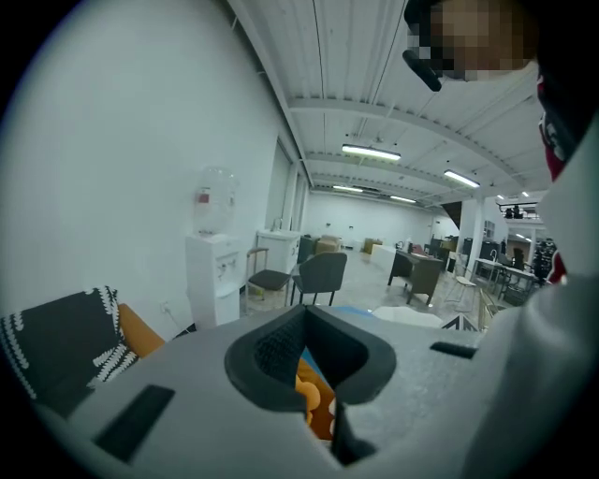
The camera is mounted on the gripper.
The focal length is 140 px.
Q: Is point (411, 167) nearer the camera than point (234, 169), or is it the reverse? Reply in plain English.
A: Of point (411, 167) and point (234, 169), the lower depth value goes to point (234, 169).
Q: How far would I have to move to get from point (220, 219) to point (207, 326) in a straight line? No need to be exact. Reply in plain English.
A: Point (220, 219) and point (207, 326) are 0.83 m apart.
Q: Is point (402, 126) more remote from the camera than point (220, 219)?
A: Yes
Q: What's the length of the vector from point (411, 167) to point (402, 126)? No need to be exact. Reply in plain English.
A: distance from point (411, 167) to point (402, 126) is roughly 1.81 m
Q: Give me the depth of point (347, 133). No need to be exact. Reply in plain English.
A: From the viewpoint of this photo, point (347, 133) is 2.30 m away.
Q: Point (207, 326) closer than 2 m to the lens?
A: Yes
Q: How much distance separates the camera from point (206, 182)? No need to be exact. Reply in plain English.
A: Measured from the camera, point (206, 182) is 0.77 m away.
